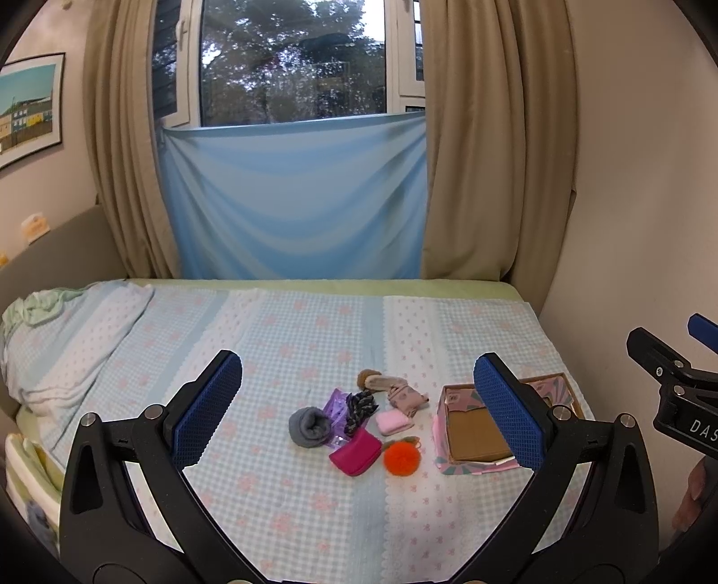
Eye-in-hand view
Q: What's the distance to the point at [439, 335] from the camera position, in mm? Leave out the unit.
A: 890
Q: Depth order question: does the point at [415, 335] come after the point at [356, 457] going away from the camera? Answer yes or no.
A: Yes
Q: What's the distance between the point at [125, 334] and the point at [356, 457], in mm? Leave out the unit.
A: 1061
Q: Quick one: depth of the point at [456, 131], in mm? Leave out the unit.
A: 736
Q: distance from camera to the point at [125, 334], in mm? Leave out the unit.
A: 865
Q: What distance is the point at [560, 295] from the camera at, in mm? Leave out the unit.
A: 861
